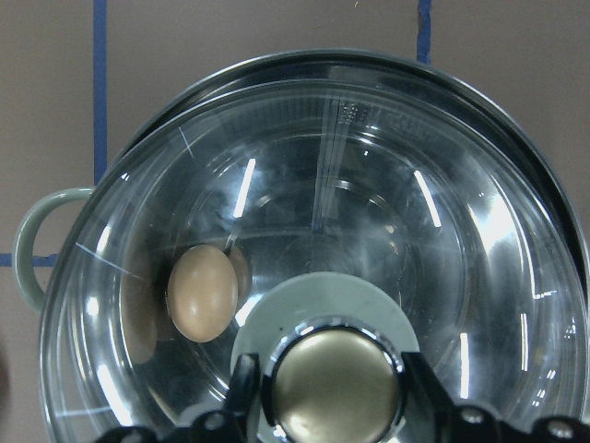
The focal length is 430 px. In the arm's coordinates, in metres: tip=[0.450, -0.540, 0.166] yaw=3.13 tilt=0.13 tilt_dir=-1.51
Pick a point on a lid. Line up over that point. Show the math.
Lid: at (320, 128)
Going straight down, the gripper lands at: (328, 376)
Gap right in the picture ≈ 0.003 m
Gap up in the picture ≈ 0.111 m
Picture right, in the arm's axes = (cos(yaw), sin(yaw)) = (cos(3.13), sin(3.13)) = (-1.000, 0.012)
Picture up, in the arm's axes = (-sin(yaw), cos(yaw)) = (-0.012, -1.000)
Move = gap right · picture right + gap up · picture up = 0.003 · (-1.000, 0.012) + 0.111 · (-0.012, -1.000) = (-0.004, -0.111) m
Goal = tip + move = (0.450, -0.540) + (-0.004, -0.111) = (0.446, -0.651) m
Distance to move = √((-0.004)² + (-0.111)²) = 0.111 m
Already lined up (within 0.02 m)? 0.111 ≥ 0.02, so no
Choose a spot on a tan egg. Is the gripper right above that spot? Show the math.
Tan egg: at (204, 281)
Going straight down, the gripper lands at: (328, 376)
Gap right in the picture ≈ -0.067 m
Gap up in the picture ≈ 0.025 m
Picture right, in the arm's axes = (cos(yaw), sin(yaw)) = (cos(3.13), sin(3.13)) = (-1.000, 0.012)
Picture up, in the arm's axes = (-sin(yaw), cos(yaw)) = (-0.012, -1.000)
Move = gap right · picture right + gap up · picture up = -0.067 · (-1.000, 0.012) + 0.025 · (-0.012, -1.000) = (0.067, -0.026) m
Goal = tip + move = (0.450, -0.540) + (0.067, -0.026) = (0.517, -0.566) m
Distance to move = √(0.067² + (-0.026)²) = 0.072 m
Lined up (within 0.02 m)? 0.072 ≥ 0.02, so no
